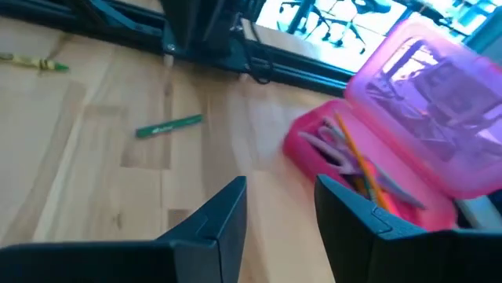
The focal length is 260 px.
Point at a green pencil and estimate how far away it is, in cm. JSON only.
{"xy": [169, 125], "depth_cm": 27.1}
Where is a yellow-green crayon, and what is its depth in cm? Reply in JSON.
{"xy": [32, 64], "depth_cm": 25.5}
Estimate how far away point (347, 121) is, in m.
0.373
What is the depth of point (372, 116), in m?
0.359
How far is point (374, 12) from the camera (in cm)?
300.6
